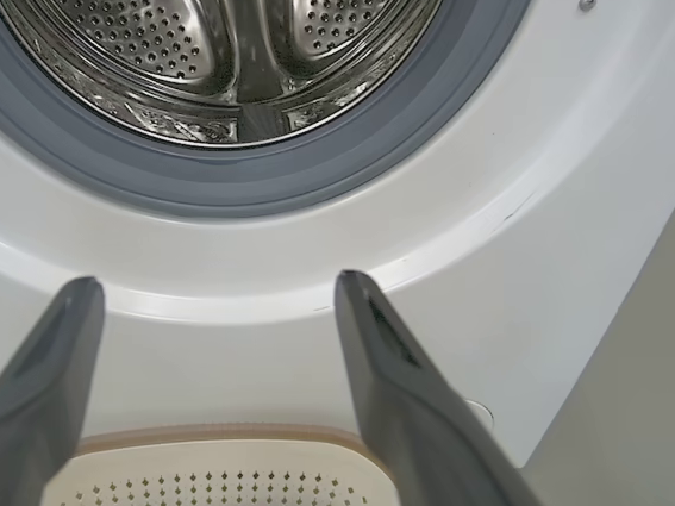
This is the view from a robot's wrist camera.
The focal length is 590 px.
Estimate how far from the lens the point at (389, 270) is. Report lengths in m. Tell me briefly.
0.408 metres, roughly.
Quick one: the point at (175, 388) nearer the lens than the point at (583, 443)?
Yes
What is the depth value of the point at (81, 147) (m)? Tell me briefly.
Looks like 0.316 metres.
